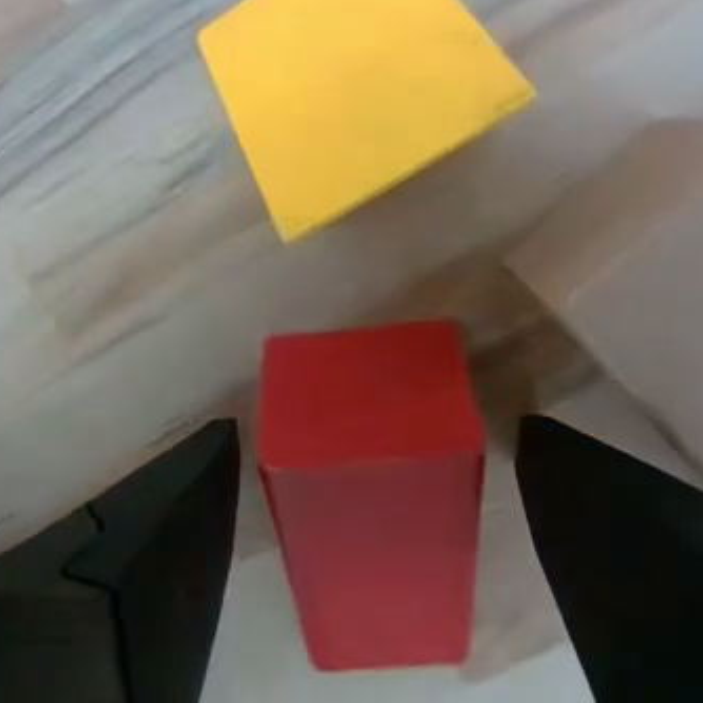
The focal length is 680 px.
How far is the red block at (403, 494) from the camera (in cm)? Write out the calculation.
True span ≈ 2.7 cm
Endpoints: (271, 503), (481, 489)
Span in the image = √((481 - 271)² + (503 - 489)²) = 210 px
Distance = focal length × true span / span in the image = 680 × 2.7 / 210 = 8.7 cm
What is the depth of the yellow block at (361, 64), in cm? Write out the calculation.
True span ≈ 3.0 cm
Endpoints: (239, 138), (461, 4)
Span in the image = √((461 - 239)² + (138 - 4)²) = 259 px
Distance = focal length × true span / span in the image = 680 × 3.0 / 259 = 7.9 cm
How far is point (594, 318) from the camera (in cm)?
7.7
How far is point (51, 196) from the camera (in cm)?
10.3
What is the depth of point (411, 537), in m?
0.093
